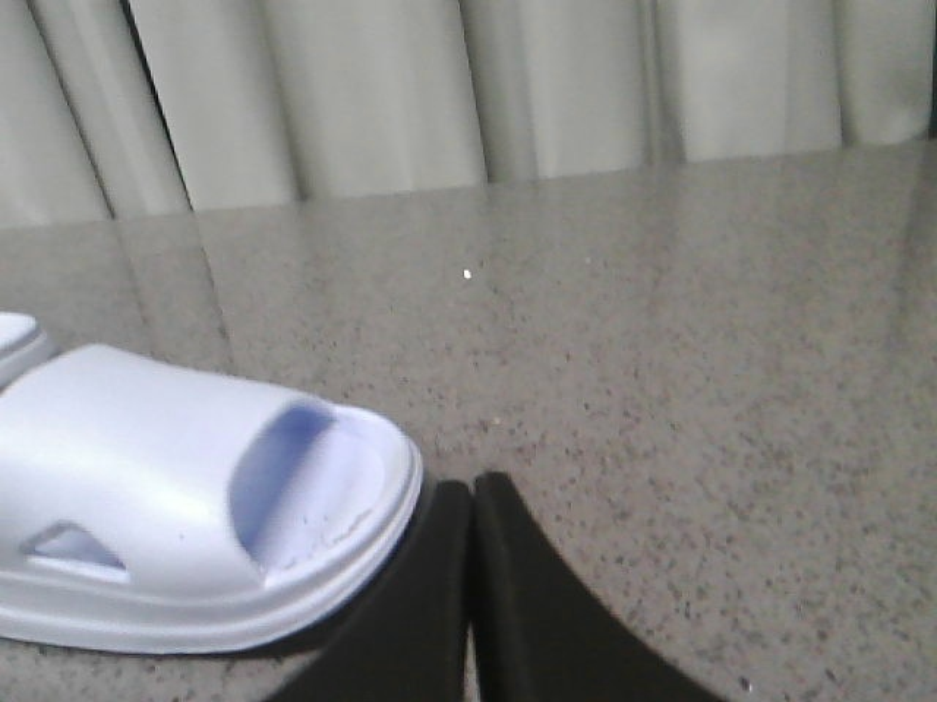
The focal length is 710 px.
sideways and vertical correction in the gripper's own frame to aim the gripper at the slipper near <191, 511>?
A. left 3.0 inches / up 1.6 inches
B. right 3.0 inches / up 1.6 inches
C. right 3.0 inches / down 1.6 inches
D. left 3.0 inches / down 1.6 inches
D.
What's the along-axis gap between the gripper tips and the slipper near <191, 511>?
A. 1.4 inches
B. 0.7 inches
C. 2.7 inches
C.
